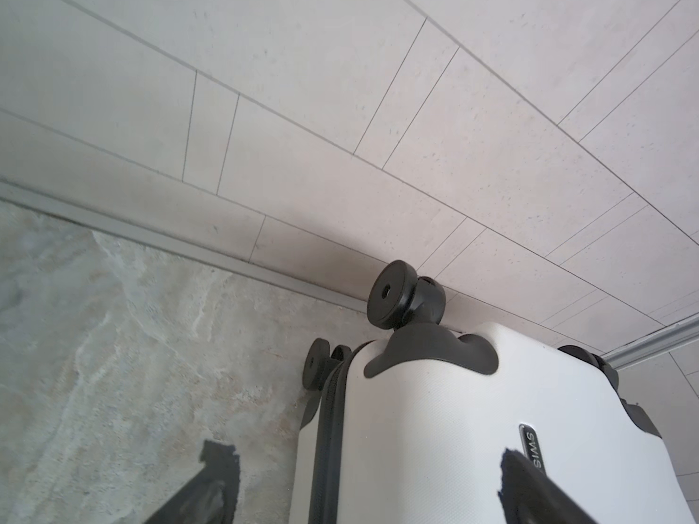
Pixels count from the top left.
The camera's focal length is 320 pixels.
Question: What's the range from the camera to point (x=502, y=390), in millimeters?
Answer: 202 millimeters

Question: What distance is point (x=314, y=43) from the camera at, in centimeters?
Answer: 30.4 centimeters

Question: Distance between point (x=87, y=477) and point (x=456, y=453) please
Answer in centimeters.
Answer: 28.5 centimeters

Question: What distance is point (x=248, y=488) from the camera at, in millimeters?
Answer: 292 millimeters

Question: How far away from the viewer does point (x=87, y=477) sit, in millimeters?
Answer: 253 millimeters

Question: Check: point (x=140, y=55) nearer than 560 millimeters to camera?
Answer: yes

